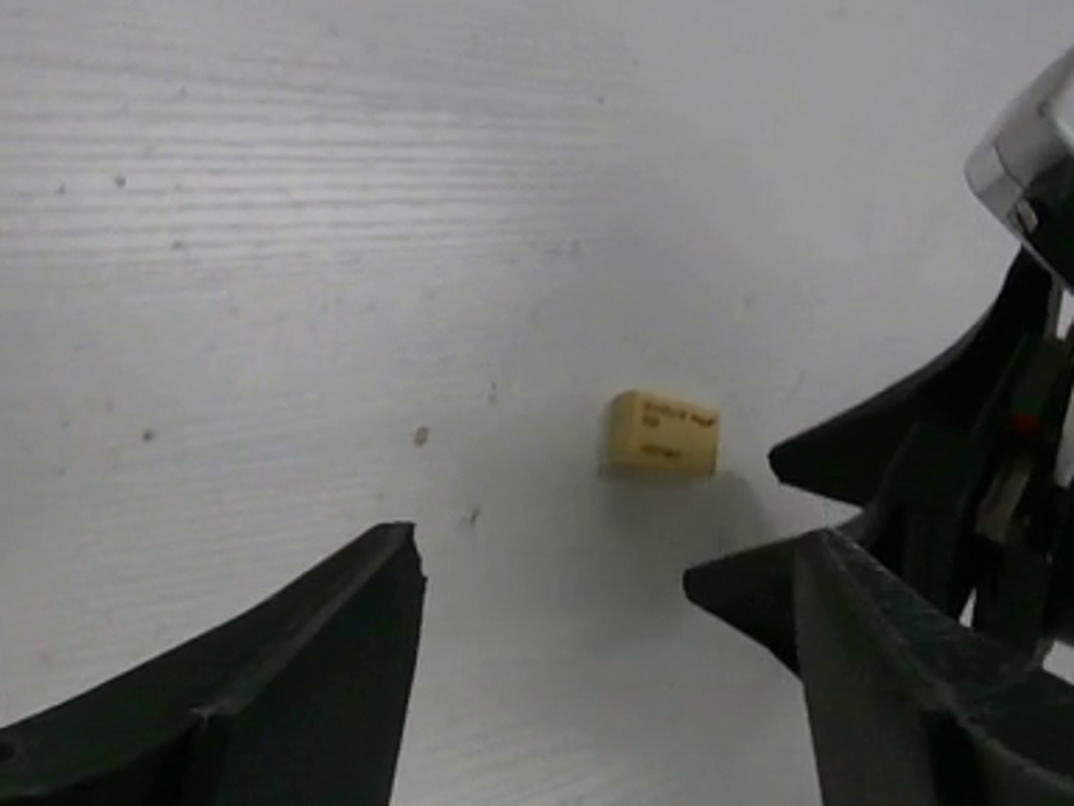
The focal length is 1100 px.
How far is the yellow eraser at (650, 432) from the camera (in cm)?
35.0
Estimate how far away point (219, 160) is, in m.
0.28
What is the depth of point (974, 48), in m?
0.46
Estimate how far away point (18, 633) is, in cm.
24.2
